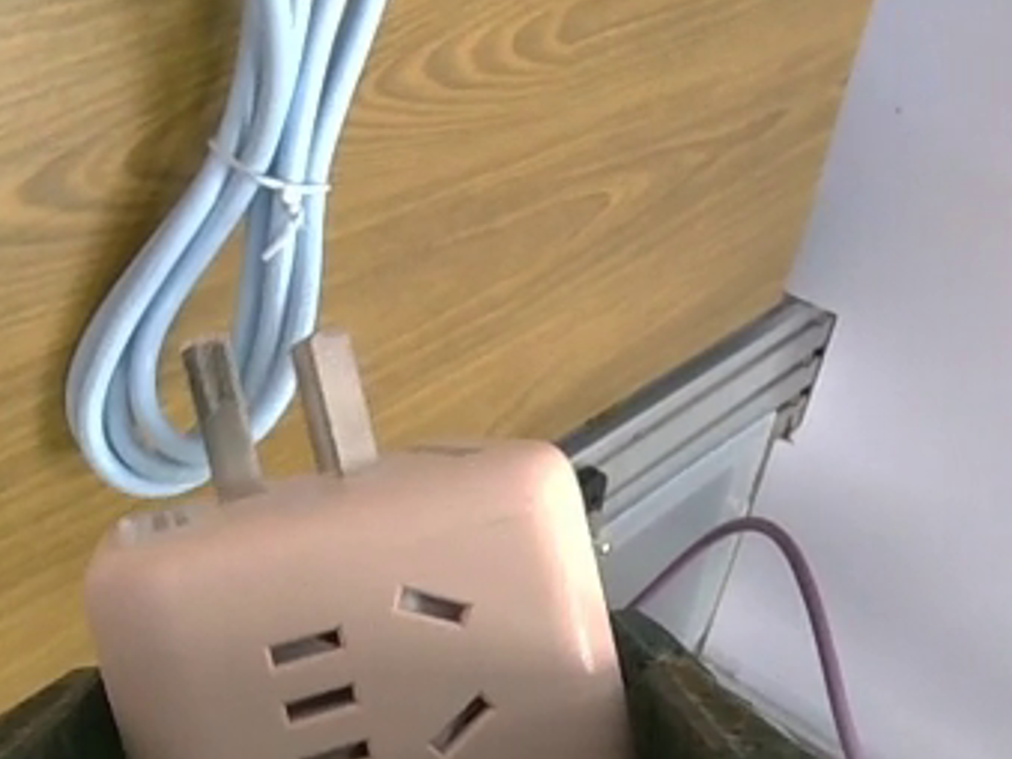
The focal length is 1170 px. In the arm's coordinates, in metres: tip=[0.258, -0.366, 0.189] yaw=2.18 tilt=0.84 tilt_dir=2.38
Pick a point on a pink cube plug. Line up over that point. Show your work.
Pink cube plug: pixel (359, 730)
Going straight down, the gripper lands at: (380, 678)
Offset right in the image ≈ -0.015 m
Offset up in the image ≈ 0.014 m, ignoring height (the point only appears below the landing spot because of the viewpoint)
Image right, in the arm's axes = (cos(yaw), sin(yaw)) = (cos(2.18), sin(2.18)) = (-0.572, 0.820)
Image up, in the arm's axes = (-sin(yaw), cos(yaw)) = (-0.820, -0.572)
Move = offset right × image right + offset up × image up = -0.015 × (-0.572, 0.820) + 0.014 × (-0.820, -0.572) = (-0.003, -0.020) m
Goal = tip + move = (0.258, -0.366) + (-0.003, -0.020) = (0.255, -0.386) m
Length of the move = √((-0.003)² + (-0.020)²) = 0.02022 m
Already lined up (within 0.02 m)? 0.02022 ≥ 0.02, so no
